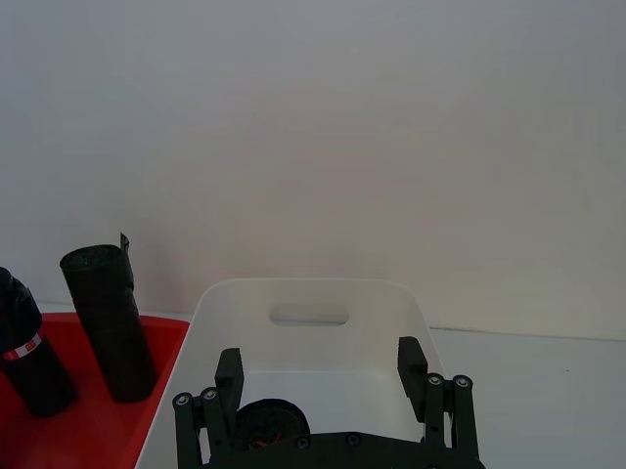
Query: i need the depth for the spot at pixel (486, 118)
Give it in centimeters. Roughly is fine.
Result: About 34 centimeters from the camera.
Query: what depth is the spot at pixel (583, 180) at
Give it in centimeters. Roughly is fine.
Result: About 36 centimeters from the camera.
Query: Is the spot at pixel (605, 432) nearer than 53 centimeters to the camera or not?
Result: yes
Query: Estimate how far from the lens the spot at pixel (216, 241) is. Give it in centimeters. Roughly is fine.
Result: 43 centimeters or so.
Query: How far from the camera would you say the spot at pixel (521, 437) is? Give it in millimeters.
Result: Estimated at 351 millimeters.
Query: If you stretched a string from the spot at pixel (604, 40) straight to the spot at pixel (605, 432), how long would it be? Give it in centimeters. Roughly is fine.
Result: Somewhere around 34 centimeters.
